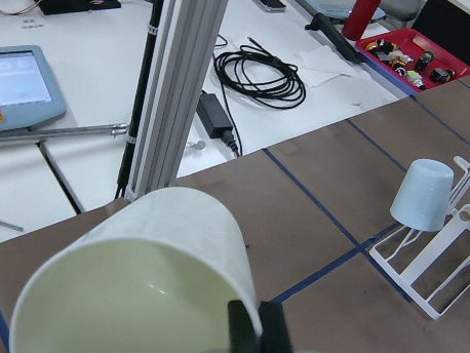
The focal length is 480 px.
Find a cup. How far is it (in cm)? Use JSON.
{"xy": [420, 204], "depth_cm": 66.7}
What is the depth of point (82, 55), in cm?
102.8
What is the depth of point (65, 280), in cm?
17.1
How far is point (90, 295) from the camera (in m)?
0.185
